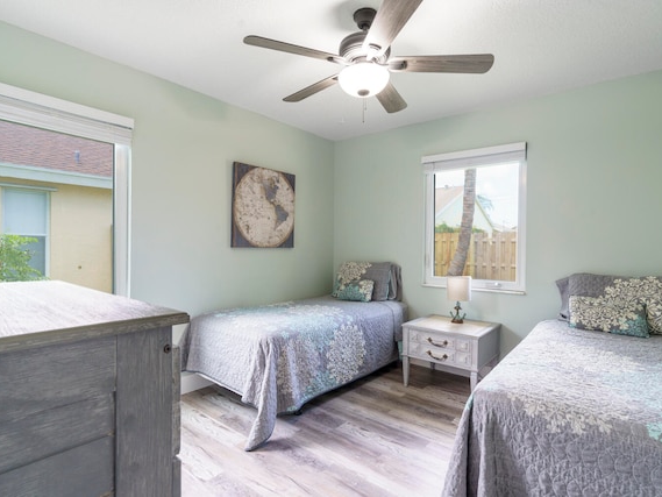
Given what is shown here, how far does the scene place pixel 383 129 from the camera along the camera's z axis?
3847 millimetres

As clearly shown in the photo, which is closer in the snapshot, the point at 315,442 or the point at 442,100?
the point at 315,442

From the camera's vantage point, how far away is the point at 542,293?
2996 millimetres

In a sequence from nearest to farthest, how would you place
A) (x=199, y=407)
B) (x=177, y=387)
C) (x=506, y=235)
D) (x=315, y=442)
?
(x=177, y=387) → (x=315, y=442) → (x=199, y=407) → (x=506, y=235)

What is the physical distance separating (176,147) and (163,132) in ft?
0.45

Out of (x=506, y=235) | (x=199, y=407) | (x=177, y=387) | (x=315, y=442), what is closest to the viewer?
(x=177, y=387)

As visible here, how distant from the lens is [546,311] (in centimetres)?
298

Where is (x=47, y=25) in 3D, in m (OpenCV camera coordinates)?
(-1.64, -1.29, 2.05)

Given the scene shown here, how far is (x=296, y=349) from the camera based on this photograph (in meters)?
2.45

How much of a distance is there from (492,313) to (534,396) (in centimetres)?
192

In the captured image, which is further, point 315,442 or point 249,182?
point 249,182

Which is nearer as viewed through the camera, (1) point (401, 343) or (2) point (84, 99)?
(2) point (84, 99)

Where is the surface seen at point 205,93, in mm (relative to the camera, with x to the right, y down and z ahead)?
(-1037, -1276, 2955)

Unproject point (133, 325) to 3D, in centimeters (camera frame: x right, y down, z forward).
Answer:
(-31, 12, 55)

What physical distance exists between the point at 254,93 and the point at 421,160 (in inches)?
67.1

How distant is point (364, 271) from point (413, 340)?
95 centimetres

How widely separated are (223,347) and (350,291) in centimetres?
150

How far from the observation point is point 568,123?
2.89m

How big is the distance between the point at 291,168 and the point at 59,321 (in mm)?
3371

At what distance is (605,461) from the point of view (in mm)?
1228

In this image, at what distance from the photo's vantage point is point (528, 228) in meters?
3.06

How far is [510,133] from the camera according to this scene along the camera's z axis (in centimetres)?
314

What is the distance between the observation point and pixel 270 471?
6.27 feet
